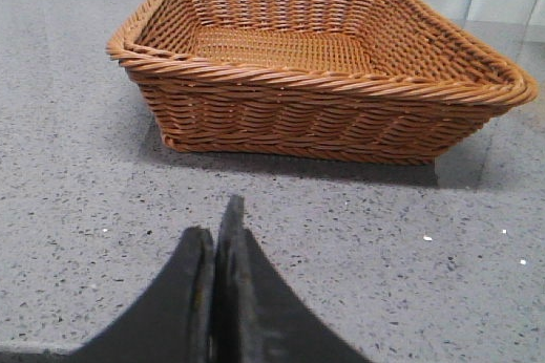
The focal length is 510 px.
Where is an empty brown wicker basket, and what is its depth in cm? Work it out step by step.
Pixel: (315, 78)
Edge pixels: (109, 54), (533, 78)
Span in the image = √((533 − 109)² + (78 − 54)²) = 425 px
Physical span ≈ 23.5 cm
Distance from the camera = focal length × physical span / span in the image = 510 × 23.5 / 425 = 28.2 cm
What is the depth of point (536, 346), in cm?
20.0
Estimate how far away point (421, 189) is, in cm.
30.3
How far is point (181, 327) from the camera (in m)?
0.073
